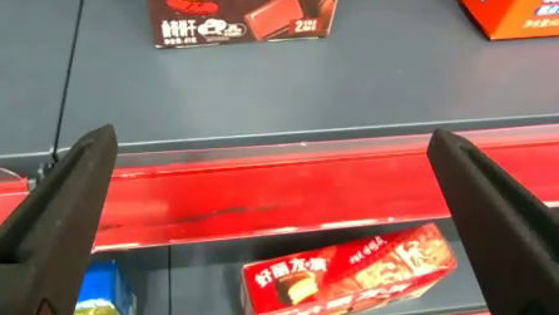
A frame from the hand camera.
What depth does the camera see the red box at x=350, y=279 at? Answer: Roughly 18.3 in.
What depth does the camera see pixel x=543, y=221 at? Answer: Roughly 3.6 in.
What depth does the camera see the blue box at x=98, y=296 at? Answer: Roughly 16.4 in.
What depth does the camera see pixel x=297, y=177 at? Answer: Roughly 7.2 in.
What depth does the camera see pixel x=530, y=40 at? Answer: Roughly 9.1 in.
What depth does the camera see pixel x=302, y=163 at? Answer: Roughly 7.1 in.
